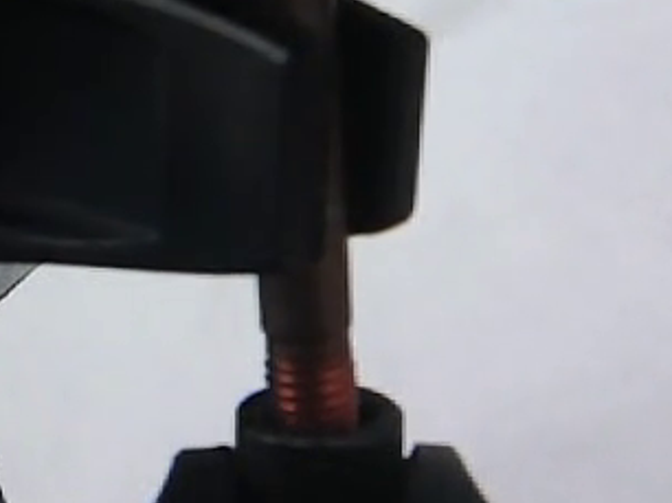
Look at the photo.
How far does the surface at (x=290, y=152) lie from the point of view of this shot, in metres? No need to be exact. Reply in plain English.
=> The surface at (x=290, y=152) appears at a camera distance of 0.09 metres.
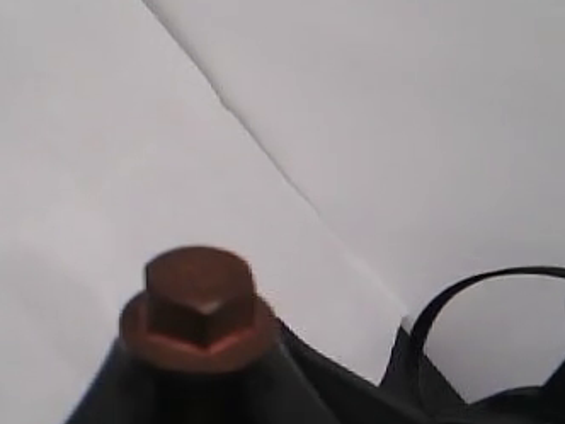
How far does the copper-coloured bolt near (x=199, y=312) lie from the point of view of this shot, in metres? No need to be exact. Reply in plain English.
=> The copper-coloured bolt near (x=199, y=312) appears at a camera distance of 0.10 metres.
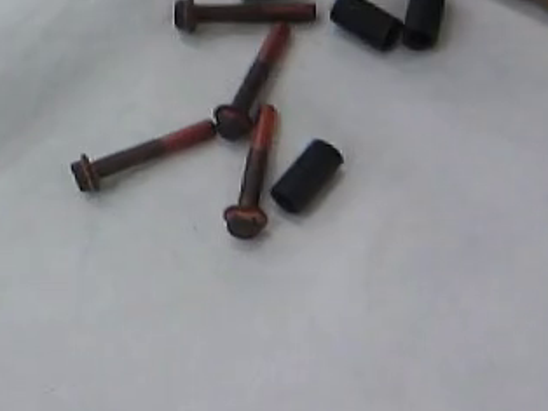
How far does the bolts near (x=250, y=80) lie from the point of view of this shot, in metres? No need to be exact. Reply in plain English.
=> The bolts near (x=250, y=80) appears at a camera distance of 0.38 metres.
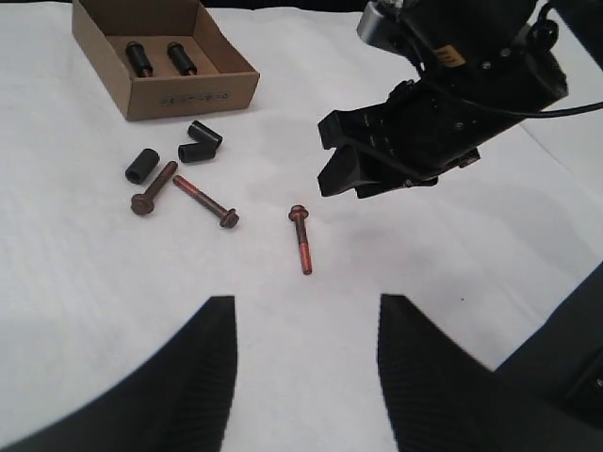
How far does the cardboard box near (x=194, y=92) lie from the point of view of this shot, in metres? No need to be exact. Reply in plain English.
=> The cardboard box near (x=194, y=92) appears at a camera distance of 0.48 metres.
